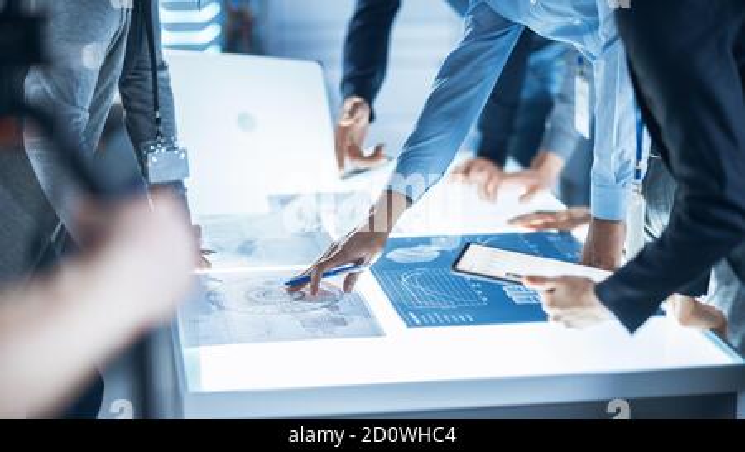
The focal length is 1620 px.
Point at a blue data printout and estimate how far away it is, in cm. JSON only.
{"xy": [462, 293], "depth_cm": 264.3}
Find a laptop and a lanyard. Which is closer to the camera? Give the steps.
Laptop: pixel (252, 129), depth ≈ 320.5 cm
Lanyard: pixel (639, 148), depth ≈ 250.2 cm
Comparison: 250.2 < 320.5
Closer: lanyard
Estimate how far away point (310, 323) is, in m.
2.54
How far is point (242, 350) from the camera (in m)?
2.46
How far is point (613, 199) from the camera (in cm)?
260.8
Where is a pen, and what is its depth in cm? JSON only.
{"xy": [328, 274], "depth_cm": 265.9}
